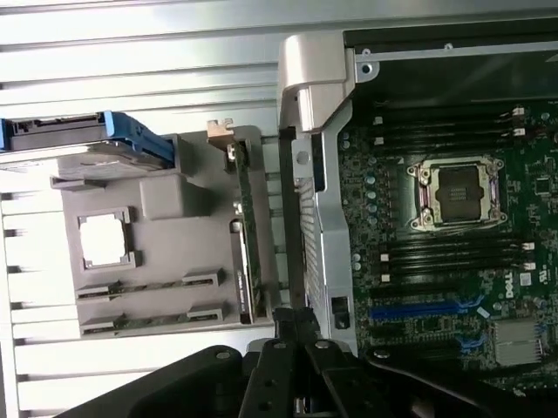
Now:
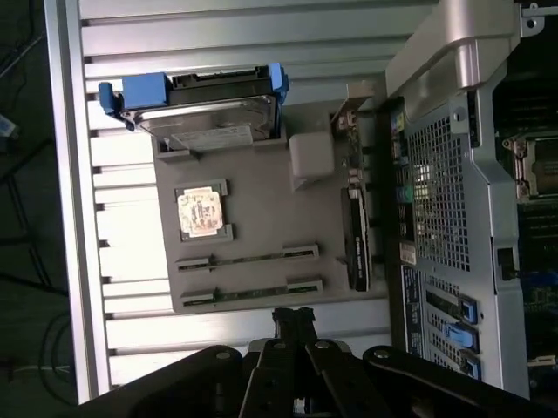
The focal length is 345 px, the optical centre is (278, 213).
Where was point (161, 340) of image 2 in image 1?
[71, 365]
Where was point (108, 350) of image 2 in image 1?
[17, 376]
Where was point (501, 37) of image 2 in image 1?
[335, 82]
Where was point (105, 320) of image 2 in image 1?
[15, 346]
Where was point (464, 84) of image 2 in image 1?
[303, 128]
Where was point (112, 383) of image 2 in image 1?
[20, 409]
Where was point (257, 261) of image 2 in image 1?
[162, 288]
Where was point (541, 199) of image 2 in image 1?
[447, 227]
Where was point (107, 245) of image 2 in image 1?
[19, 270]
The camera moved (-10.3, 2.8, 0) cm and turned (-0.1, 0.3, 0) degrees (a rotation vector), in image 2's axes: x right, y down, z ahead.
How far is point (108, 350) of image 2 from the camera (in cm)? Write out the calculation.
In image 1: (17, 376)
Lens distortion: small
Corrected for the turn = (17, 376) rotated by (0.1, -0.3, 0) degrees = (14, 376)
Shift in x = 14 - 108 = -94 px
Pixels from centre = 14 - 278 = -264 px
Depth = (focal length * move right - pixels from centre * move ahead) / shift = (345 * (-10.3) - (-264) * 0) / (-94) = (-3553.5 - 0) / (-94) = -3553.5 / (-94) = 37.8 cm
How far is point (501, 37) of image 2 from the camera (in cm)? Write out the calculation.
In image 1: (335, 82)
Lens distortion: small
Corrected for the turn = (335, 82) rotated by (0.1, -0.3, 0) degrees = (333, 81)
Shift in x = 333 - 501 = -168 px
Pixels from centre = 333 - 278 = 55 px
Depth = (focal length * move right - pixels from centre * move ahead) / shift = (345 * (-10.3) - 55 * 0) / (-168) = (-3553.5 - 0) / (-168) = -3553.5 / (-168) = 21.2 cm
